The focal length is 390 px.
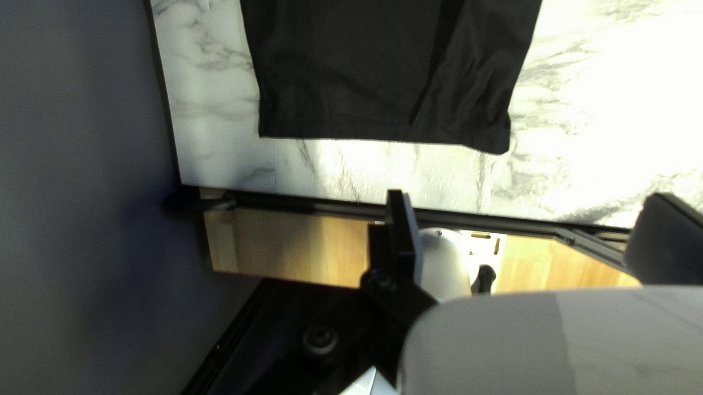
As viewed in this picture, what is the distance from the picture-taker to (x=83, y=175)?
462 millimetres

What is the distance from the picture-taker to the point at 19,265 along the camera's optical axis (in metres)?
0.402

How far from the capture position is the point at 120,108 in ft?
1.657

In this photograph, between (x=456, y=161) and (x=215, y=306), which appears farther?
(x=215, y=306)

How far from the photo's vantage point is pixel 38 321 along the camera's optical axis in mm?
429

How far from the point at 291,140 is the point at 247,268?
0.840 ft

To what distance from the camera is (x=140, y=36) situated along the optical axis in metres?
0.524

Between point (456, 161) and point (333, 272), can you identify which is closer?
point (456, 161)

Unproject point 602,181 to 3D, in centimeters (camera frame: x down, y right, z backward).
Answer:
(-3.2, 31.7, -50.3)

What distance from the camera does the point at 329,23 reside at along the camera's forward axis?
0.486 m

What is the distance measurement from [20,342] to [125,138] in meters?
0.259

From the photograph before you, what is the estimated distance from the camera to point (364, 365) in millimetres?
102

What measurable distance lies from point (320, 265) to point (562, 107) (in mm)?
416

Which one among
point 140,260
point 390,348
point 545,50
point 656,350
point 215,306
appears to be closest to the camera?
point 656,350

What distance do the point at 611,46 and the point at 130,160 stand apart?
605 millimetres

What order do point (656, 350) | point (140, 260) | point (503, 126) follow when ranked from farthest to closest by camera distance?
point (140, 260) → point (503, 126) → point (656, 350)

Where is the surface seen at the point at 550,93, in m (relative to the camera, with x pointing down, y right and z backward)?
(-0.136, 0.235, -0.472)

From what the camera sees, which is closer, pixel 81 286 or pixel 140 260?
pixel 81 286

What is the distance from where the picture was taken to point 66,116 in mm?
432

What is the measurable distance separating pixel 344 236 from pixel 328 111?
0.197 meters

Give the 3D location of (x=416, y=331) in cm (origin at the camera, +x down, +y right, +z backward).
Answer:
(2.3, 1.2, -7.5)

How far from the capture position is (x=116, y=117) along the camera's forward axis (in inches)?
19.72

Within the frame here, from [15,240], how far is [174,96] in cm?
27.1
